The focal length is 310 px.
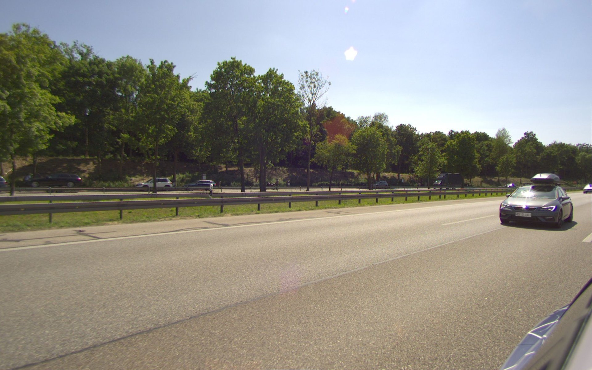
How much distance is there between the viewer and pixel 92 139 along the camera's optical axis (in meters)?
40.3

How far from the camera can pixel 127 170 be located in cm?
5328

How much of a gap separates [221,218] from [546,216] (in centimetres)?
1151

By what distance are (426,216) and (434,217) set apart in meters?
0.34

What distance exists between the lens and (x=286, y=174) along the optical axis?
6924 centimetres

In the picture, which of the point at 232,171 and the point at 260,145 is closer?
the point at 260,145

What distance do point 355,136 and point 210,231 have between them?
3503 centimetres

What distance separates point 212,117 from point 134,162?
35464 millimetres

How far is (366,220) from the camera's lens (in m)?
11.5

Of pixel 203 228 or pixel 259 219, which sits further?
pixel 259 219

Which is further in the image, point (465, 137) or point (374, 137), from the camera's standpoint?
point (465, 137)

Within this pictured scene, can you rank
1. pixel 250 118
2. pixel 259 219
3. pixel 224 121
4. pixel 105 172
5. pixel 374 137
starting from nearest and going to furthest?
pixel 259 219 → pixel 250 118 → pixel 224 121 → pixel 374 137 → pixel 105 172

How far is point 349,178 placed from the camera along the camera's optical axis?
77895mm

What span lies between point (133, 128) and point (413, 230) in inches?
826

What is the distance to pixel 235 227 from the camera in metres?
9.63

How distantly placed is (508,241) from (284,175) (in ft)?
201

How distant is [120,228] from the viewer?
9.28m

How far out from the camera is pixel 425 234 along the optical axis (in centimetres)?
867

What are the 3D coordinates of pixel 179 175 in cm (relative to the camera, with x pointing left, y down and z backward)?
(2024, -107, -5496)

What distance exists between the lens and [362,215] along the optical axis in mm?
13552

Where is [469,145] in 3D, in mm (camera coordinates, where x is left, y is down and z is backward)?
(-31380, -6184, -54008)

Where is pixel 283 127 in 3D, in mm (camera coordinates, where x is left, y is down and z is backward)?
(732, -4636, -27546)

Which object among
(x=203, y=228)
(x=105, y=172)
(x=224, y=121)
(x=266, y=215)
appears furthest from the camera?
(x=105, y=172)
